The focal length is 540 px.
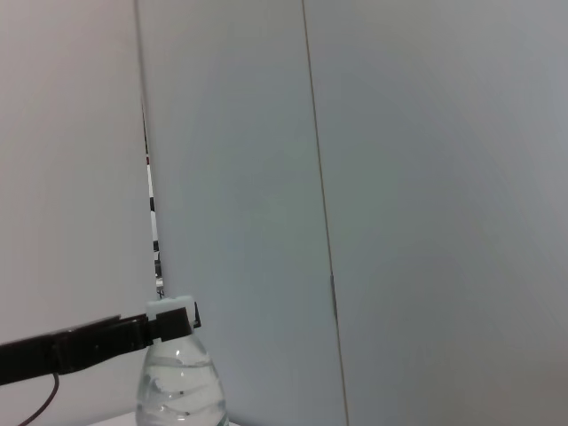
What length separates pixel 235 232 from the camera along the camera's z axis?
0.724m

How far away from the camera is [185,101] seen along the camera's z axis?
790mm

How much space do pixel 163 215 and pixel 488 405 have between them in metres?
0.574

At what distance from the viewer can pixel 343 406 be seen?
598 mm

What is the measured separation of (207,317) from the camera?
79.9 centimetres

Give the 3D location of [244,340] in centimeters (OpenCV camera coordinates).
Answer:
(-6.1, 17.1, 73.2)

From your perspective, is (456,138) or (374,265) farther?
(374,265)

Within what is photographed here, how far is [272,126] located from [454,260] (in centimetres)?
27.9

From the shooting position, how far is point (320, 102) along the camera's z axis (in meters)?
0.582

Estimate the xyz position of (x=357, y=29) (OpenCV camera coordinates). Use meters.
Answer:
(0.067, -0.183, 0.537)

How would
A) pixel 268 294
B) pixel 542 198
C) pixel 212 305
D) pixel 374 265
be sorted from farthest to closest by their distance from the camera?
pixel 212 305, pixel 268 294, pixel 374 265, pixel 542 198

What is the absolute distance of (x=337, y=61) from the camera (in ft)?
1.835

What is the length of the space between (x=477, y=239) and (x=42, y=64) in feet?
2.170

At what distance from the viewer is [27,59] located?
2.553ft

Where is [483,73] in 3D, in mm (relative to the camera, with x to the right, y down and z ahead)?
(158, -115, 443)

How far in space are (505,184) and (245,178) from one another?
1.146 feet

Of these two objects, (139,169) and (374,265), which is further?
(139,169)

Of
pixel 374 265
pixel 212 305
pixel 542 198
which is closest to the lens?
pixel 542 198

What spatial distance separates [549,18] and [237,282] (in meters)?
0.486

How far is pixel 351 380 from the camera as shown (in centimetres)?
58.5

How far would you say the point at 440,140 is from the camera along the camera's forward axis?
1.565ft

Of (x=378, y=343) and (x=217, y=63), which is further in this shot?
(x=217, y=63)

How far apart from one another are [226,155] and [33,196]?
11.45 inches
